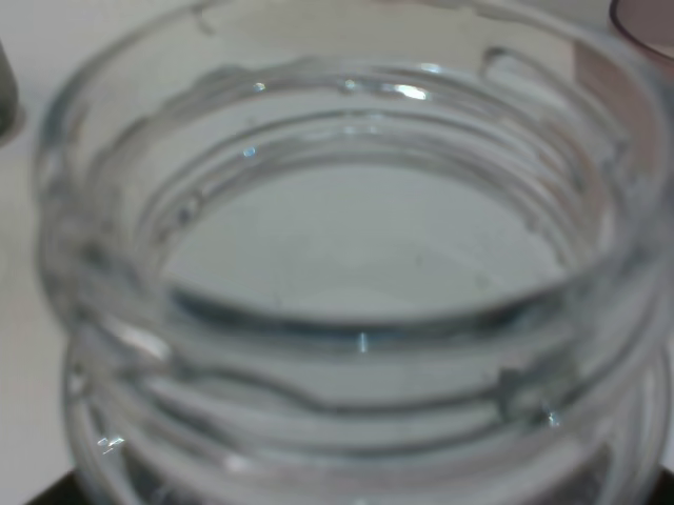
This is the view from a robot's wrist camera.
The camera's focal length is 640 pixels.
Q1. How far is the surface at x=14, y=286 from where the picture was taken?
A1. about 25.3 cm

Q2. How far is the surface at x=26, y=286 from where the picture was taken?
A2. about 25.3 cm

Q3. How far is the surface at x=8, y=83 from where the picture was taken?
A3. about 31.4 cm

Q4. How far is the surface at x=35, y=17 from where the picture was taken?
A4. about 41.6 cm

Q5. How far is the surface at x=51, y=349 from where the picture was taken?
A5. about 23.1 cm

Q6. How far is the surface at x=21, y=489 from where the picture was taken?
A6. about 19.5 cm

